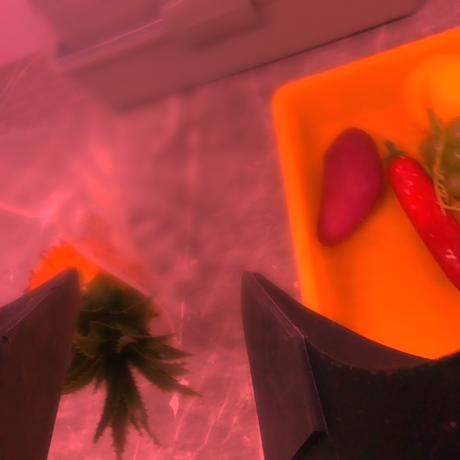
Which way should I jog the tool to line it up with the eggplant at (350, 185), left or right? right
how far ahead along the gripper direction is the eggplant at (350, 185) about 174 millimeters
